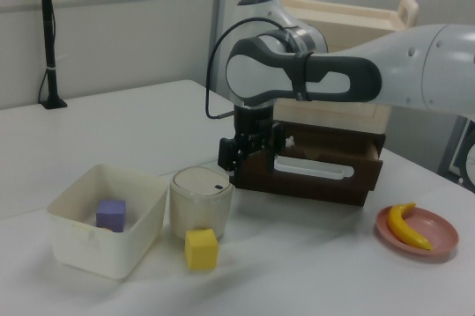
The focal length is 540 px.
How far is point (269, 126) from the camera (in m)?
0.996
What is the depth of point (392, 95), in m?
0.697
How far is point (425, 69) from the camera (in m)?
0.659
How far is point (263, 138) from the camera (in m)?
1.028
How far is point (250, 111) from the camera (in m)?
0.971
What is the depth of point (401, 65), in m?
0.674
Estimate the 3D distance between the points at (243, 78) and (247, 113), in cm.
17.3
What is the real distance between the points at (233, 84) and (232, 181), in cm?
27.1
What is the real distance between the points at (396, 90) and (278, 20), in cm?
25.8
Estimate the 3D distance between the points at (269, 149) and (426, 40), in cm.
42.7
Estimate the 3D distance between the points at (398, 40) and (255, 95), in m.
0.217
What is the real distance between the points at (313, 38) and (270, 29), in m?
0.075
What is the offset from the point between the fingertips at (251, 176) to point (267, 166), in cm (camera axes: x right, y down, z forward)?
3.4, -2.1, 1.9
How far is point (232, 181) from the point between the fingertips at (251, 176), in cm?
5.5
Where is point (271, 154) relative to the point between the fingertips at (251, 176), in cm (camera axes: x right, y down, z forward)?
4.0, -4.4, -0.8
